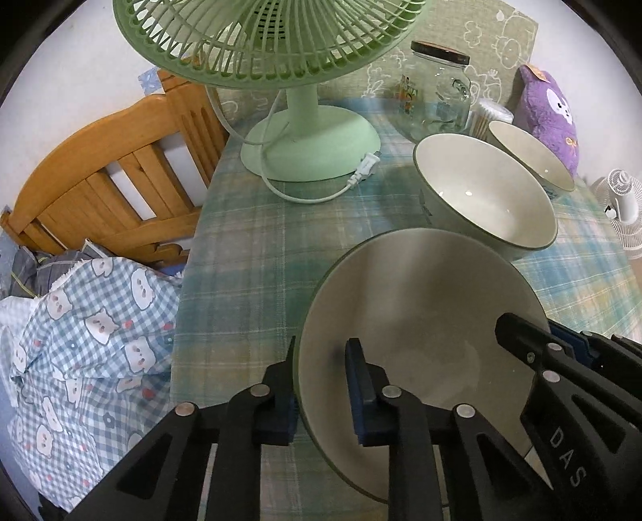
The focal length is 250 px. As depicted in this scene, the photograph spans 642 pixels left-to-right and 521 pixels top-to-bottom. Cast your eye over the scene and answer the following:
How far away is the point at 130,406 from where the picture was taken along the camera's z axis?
0.278 meters

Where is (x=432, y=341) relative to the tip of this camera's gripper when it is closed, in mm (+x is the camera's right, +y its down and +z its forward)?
(67, 3, 6)

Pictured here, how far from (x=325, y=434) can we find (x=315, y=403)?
1.3 centimetres

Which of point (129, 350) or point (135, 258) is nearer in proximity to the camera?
point (129, 350)

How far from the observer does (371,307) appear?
130 mm

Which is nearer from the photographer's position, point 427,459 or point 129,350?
point 427,459

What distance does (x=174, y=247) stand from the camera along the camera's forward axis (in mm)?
578

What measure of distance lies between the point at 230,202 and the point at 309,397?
0.209 meters

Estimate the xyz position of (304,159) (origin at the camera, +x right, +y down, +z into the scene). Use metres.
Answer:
(-0.019, -0.123, 0.231)

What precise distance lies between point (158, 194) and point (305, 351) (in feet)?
1.674

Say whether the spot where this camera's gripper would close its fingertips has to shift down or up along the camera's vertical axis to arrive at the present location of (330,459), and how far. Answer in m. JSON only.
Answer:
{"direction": "down", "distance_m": 0.027}

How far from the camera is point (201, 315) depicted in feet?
0.566

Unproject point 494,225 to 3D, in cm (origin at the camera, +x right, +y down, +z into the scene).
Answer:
(15.3, -4.8, 17.8)

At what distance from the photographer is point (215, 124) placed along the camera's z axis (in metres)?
0.303

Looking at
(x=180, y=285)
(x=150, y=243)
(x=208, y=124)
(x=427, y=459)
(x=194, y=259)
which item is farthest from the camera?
(x=150, y=243)

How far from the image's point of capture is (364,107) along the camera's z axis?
31.4 cm

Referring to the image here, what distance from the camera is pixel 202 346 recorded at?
0.161m

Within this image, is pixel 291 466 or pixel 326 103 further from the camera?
pixel 326 103

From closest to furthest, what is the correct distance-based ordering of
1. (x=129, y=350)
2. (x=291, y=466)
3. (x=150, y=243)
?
(x=291, y=466)
(x=129, y=350)
(x=150, y=243)

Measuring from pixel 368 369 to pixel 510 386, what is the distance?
89 millimetres

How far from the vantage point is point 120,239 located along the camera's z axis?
1.610ft

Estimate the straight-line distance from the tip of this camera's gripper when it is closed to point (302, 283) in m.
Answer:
0.062

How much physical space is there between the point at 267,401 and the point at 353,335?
64 mm

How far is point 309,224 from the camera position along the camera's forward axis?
209mm

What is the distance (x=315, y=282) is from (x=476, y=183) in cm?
16.6

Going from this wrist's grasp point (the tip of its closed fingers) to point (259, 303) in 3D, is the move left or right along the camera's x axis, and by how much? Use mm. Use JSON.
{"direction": "left", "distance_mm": 46}

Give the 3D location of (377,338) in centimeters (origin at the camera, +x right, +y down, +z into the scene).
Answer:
(3.1, 3.4, 13.6)
